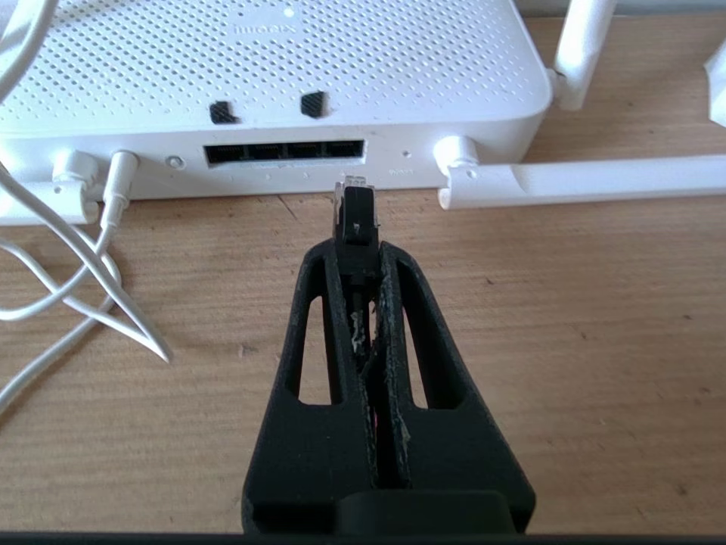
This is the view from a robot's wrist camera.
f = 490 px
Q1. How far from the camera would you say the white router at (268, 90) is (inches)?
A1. 6.2 inches

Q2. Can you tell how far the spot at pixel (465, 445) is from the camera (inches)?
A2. 3.0 inches

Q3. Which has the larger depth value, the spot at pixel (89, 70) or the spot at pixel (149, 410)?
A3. The spot at pixel (89, 70)

